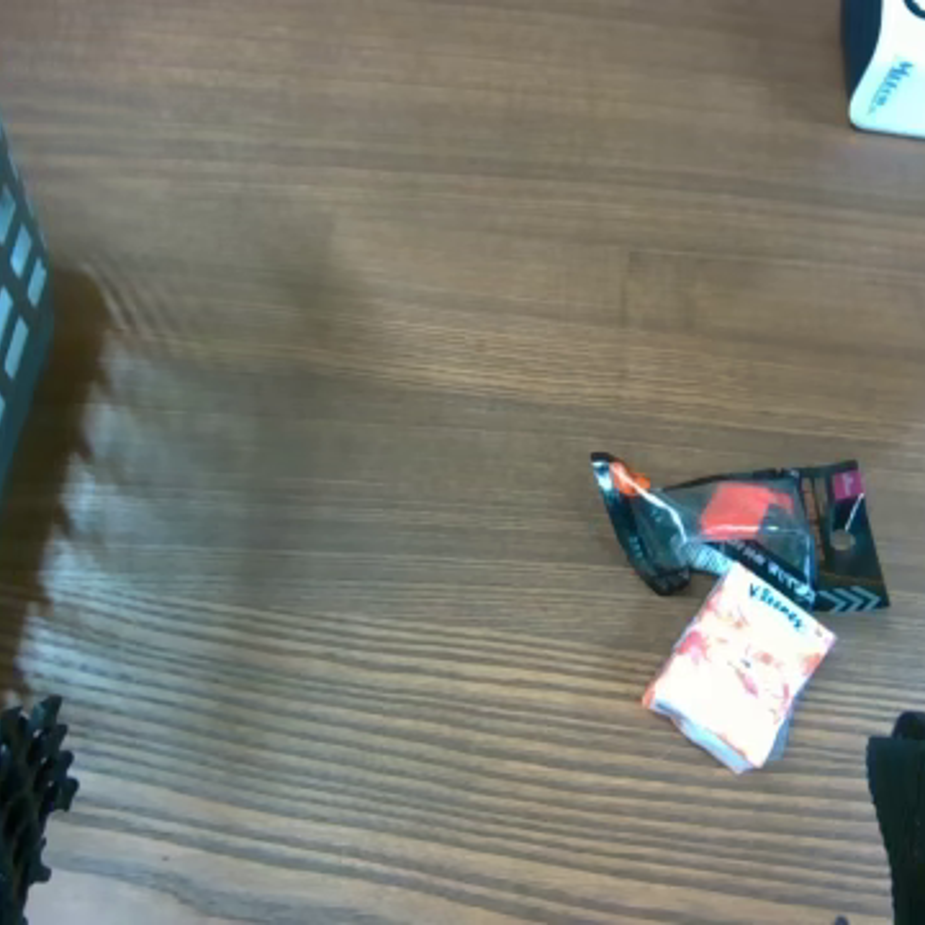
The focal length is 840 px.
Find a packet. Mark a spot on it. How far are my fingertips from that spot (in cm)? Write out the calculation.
Where the fingertips would meet: at (459, 761), depth ≈ 9.5 cm
Packet: at (777, 522), depth ≈ 38.3 cm
Forward = object depth - fingertip depth = 38.3 - 9.5 = 28.8 cm
Right of the fingertips ≈ 14.3 cm
Down from the fingertips ≈ -0.8 cm
Distance = √(forward² + right² + down²) = √(28.8² + 14.3² + (-0.8)²) = 32.2 cm
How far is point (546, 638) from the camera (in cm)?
37.9
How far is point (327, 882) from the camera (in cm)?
33.4
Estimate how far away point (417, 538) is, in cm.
39.2
